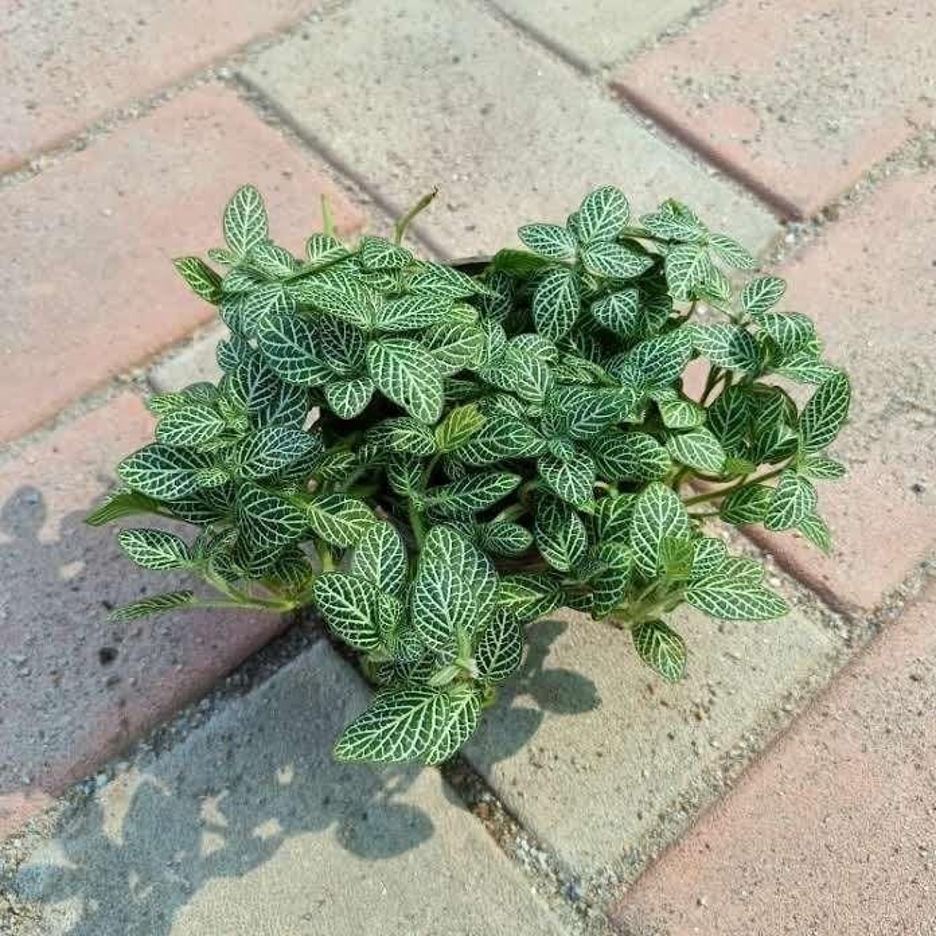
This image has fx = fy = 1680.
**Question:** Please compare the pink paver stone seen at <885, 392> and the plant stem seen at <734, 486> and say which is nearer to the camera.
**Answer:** the plant stem

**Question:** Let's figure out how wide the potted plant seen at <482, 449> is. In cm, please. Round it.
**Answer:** 25 cm

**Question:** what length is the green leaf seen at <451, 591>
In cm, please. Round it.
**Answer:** 4 cm

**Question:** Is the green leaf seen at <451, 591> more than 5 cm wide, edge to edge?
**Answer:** no

